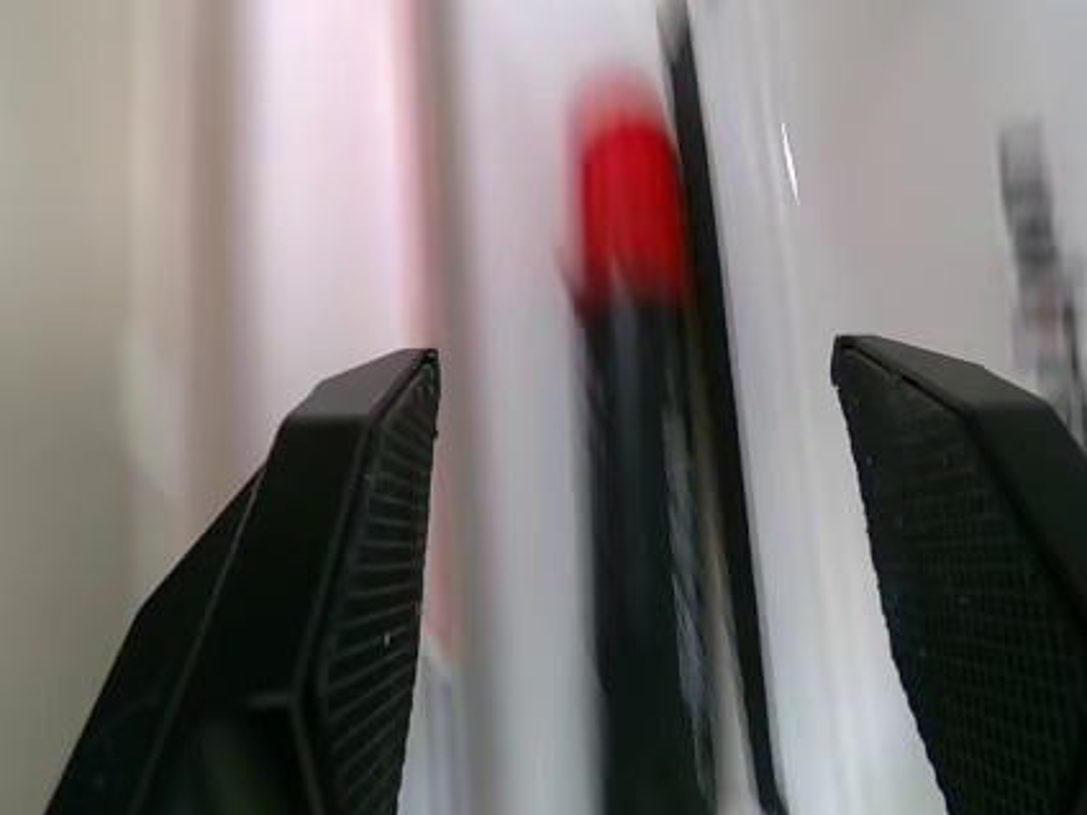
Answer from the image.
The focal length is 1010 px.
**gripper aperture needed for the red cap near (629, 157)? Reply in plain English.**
Somewhere near 1.5 cm.

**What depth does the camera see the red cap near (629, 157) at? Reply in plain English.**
Approximately 15.9 cm.

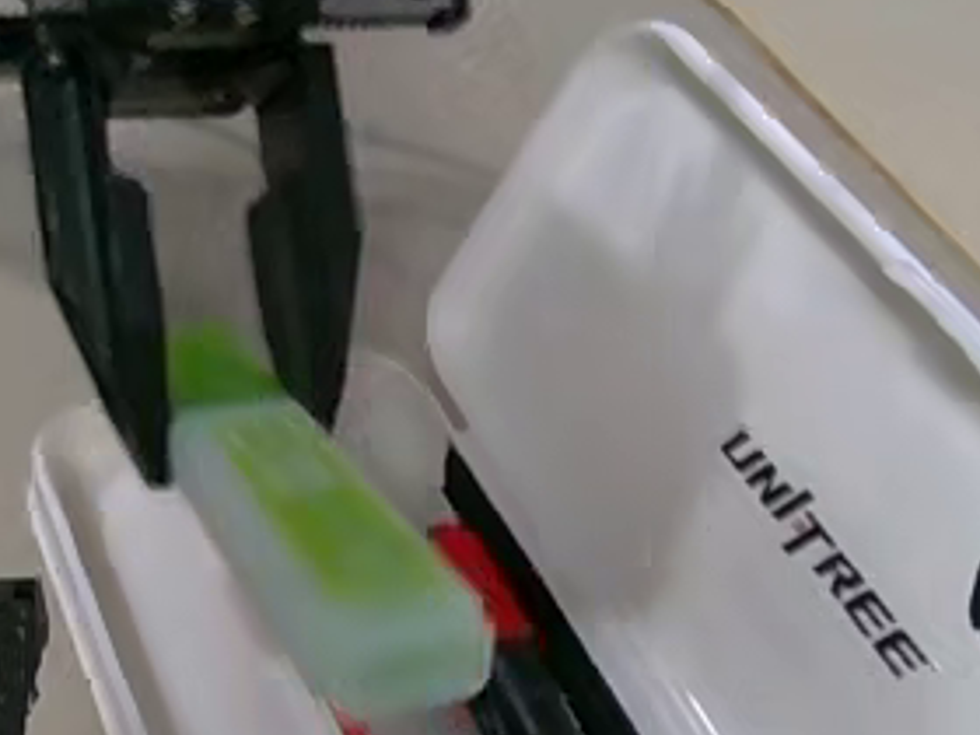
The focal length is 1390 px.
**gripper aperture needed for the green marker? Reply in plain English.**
Somewhere near 2.5 cm.

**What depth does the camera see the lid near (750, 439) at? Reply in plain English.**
Approximately 24.2 cm.

